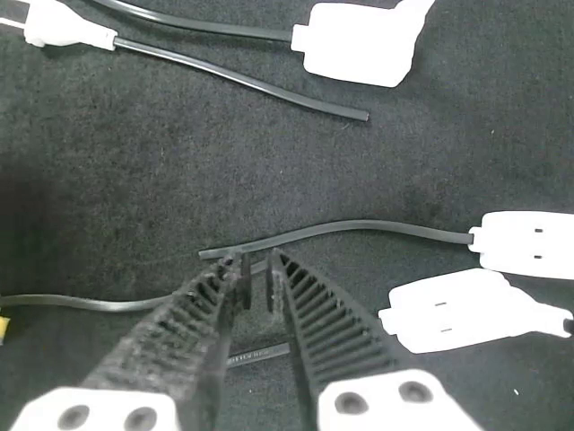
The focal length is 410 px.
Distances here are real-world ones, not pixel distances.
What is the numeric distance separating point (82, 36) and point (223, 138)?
8.4 centimetres

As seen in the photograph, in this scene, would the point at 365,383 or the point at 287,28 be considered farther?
the point at 287,28

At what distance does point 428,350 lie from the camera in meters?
0.180

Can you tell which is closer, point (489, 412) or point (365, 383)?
point (365, 383)

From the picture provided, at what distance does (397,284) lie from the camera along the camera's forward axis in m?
0.195

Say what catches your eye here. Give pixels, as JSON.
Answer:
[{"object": "black plug", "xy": [260, 268]}]

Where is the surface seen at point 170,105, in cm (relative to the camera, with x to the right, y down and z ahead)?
(-5.5, -5.2, 20.3)

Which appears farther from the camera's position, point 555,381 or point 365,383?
point 555,381

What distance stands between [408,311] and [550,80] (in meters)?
0.133

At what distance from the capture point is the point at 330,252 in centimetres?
19.7

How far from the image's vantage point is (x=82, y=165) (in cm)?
20.1

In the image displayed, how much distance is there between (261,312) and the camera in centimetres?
19.6

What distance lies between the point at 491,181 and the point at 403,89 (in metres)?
0.062

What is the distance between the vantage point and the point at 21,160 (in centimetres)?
20.2

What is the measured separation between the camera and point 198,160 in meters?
0.201

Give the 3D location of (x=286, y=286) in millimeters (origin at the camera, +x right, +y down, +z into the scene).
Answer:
(1, 22, 117)

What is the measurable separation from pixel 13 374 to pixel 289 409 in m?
0.133

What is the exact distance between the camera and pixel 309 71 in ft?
0.655
